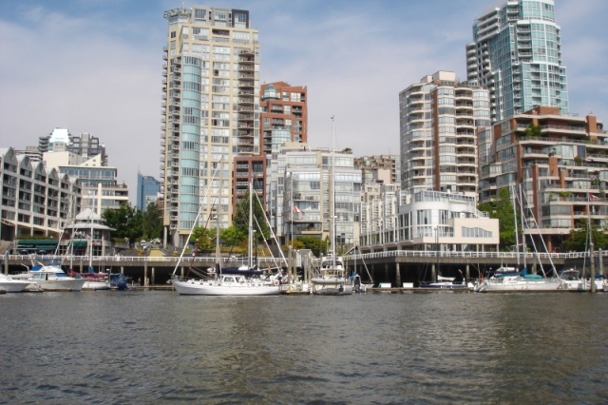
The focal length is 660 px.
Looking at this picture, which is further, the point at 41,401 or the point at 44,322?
the point at 44,322

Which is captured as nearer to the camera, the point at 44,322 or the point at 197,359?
the point at 197,359

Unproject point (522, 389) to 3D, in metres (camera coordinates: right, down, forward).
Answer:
(8.21, 7.00, 24.67)

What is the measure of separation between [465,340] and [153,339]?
1802cm

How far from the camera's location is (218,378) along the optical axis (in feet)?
87.5

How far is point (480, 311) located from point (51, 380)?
41.2 metres

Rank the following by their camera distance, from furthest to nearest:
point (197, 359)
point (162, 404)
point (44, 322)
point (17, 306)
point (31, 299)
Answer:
point (31, 299) > point (17, 306) > point (44, 322) > point (197, 359) > point (162, 404)

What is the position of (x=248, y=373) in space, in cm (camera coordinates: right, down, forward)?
(-235, 720, 2778)

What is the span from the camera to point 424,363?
29.9 m

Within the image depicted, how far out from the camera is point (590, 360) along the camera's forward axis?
30.4 meters

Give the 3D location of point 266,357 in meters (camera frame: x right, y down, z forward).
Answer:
(-1.80, 7.43, 31.47)

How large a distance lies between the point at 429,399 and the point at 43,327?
3136cm

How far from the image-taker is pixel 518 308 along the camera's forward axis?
6122cm

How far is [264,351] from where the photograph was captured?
110ft

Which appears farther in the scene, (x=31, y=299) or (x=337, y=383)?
(x=31, y=299)

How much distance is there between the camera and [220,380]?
86.2ft

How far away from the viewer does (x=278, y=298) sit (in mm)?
77812

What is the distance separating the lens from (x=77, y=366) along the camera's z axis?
29531 millimetres

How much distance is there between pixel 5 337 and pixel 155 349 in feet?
35.8

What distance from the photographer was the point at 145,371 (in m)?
28.3

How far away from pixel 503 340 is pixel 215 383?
18.8 meters

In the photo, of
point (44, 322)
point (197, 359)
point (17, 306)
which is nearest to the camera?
point (197, 359)

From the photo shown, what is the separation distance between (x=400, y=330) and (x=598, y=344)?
39.4ft
